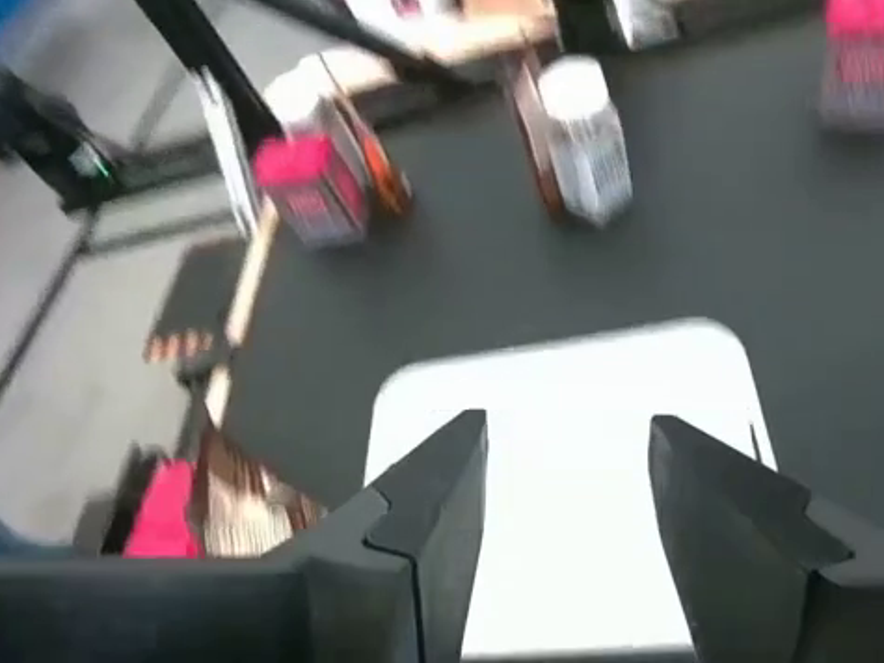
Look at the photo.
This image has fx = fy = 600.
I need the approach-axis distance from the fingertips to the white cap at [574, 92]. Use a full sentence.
To be level with the white cap at [574, 92], the gripper must still advance 13.6 in.

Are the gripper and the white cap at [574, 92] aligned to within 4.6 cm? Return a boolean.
false

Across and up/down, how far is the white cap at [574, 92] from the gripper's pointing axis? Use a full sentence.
Aligning the claw with the white cap at [574, 92] in the end effector's frame takes 1.1 in right and 2.5 in up.

